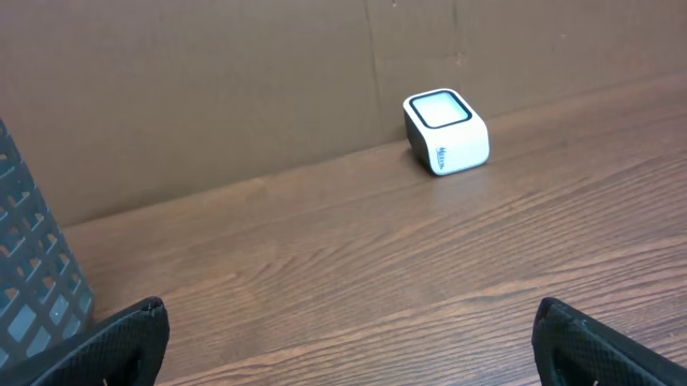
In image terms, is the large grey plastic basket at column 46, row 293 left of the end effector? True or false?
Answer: true
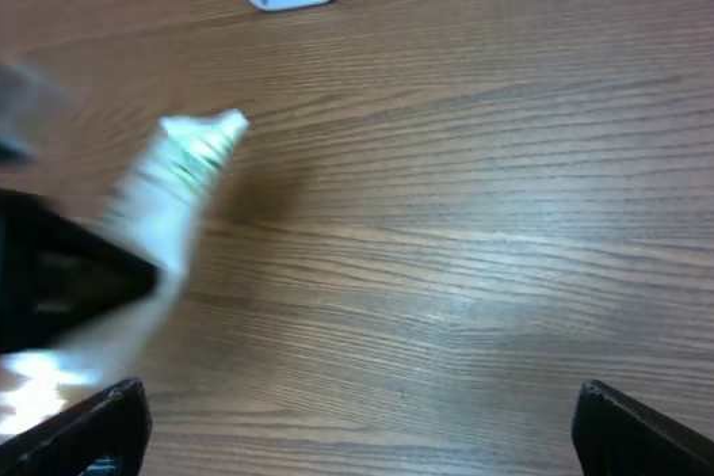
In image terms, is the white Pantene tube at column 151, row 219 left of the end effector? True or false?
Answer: true
